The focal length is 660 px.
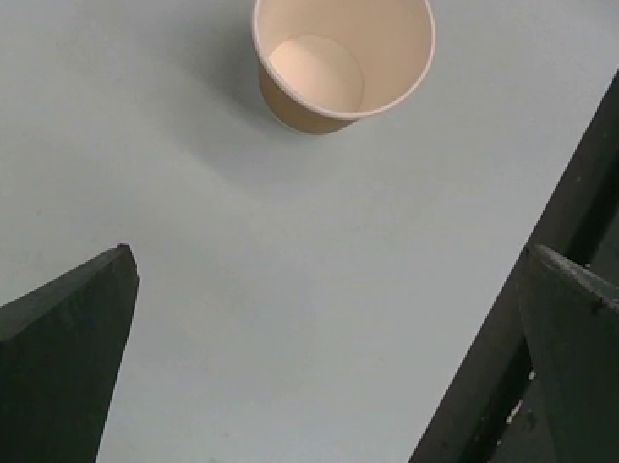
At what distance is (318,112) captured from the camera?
11.79 inches

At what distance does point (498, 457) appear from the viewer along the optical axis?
0.387m

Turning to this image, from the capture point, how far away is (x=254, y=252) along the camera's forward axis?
14.80 inches

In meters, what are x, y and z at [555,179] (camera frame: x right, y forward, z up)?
(0.157, 0.415, 0.033)

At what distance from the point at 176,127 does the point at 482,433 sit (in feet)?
0.826

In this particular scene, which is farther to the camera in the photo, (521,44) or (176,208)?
(521,44)

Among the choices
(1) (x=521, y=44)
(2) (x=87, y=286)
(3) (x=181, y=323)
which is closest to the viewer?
(2) (x=87, y=286)

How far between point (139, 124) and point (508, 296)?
24.1 centimetres

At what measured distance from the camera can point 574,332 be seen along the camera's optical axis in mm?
116

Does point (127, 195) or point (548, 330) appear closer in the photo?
point (548, 330)

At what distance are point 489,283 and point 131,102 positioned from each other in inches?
9.29

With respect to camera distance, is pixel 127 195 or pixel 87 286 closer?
pixel 87 286

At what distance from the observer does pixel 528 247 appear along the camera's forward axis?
0.409 m

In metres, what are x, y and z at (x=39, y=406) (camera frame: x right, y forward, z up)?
(-0.042, 0.106, -0.027)

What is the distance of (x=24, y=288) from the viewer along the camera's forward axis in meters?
0.353

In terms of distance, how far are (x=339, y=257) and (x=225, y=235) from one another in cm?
6.6

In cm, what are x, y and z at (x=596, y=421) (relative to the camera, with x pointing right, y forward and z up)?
(4.7, 10.8, -3.1)

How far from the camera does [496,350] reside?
399 millimetres

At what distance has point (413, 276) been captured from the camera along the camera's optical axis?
0.392 metres

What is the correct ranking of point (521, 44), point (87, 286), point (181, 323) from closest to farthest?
point (87, 286), point (181, 323), point (521, 44)

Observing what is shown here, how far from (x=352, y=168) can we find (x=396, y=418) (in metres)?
0.146

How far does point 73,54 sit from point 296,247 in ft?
0.544

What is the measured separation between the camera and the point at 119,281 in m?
0.142
